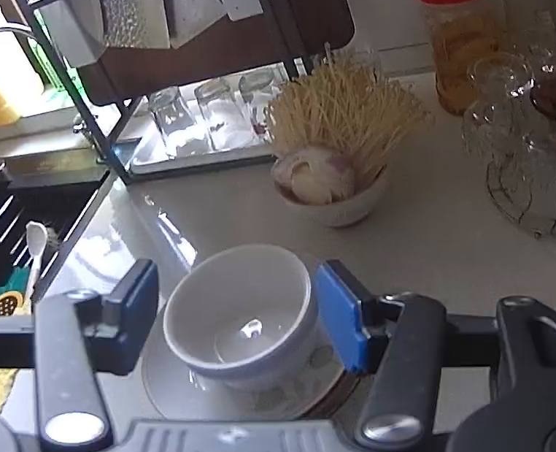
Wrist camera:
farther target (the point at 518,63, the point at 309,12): the point at 309,12
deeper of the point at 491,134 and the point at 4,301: the point at 4,301
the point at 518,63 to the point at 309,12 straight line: 26.7 cm
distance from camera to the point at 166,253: 61.2 cm
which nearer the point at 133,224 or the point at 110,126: the point at 133,224
